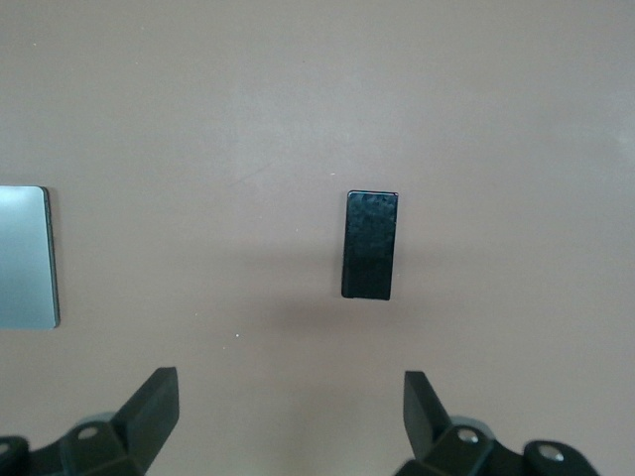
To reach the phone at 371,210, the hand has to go right.
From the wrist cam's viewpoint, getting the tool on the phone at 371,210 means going up.
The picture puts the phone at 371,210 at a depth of 54.9 centimetres.
